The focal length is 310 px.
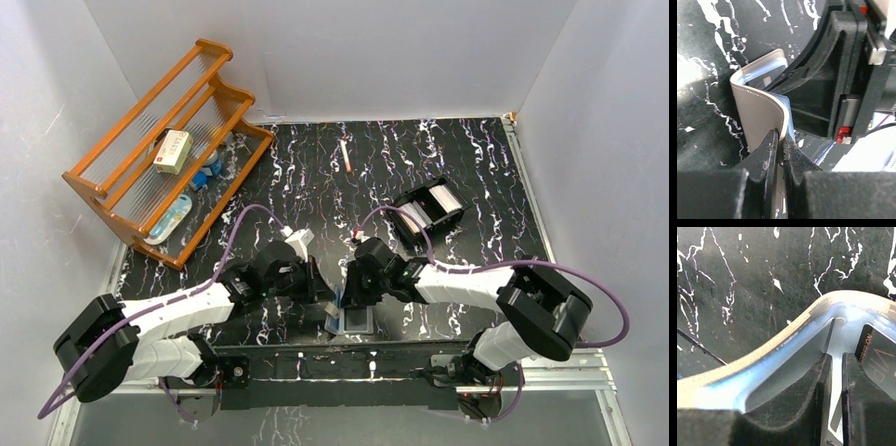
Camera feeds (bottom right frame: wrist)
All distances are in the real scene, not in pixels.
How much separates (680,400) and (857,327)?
3.02 inches

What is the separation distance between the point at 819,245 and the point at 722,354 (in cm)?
14.5

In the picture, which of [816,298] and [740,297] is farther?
[740,297]

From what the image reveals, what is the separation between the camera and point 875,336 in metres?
0.133

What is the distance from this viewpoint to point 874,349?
5.38 inches

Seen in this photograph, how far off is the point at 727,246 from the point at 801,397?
13.1cm

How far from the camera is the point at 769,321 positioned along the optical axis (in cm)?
19.6

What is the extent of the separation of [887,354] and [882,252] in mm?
45

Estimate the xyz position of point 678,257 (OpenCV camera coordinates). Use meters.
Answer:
(-0.075, -0.057, 0.237)

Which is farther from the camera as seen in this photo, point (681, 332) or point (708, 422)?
point (681, 332)

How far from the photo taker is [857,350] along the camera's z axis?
5.67 inches

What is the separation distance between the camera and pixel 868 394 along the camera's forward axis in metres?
0.088

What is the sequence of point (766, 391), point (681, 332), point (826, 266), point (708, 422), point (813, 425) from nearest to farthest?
point (708, 422)
point (813, 425)
point (766, 391)
point (826, 266)
point (681, 332)

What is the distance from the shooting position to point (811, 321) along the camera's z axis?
13.8 cm

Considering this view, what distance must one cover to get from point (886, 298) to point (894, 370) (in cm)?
3.3

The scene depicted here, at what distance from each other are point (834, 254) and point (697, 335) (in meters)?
0.168

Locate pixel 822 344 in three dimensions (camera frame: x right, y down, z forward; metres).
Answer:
(0.018, 0.004, 0.148)

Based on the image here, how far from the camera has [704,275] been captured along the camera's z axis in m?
0.224

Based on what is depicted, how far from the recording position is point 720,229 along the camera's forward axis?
0.190 m

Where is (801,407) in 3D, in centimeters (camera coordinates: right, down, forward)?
(0.4, 1.9, 8.2)

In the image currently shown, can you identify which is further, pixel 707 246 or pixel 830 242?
pixel 707 246

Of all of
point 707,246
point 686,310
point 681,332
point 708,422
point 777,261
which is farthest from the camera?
point 681,332

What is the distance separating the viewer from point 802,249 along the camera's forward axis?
152 mm
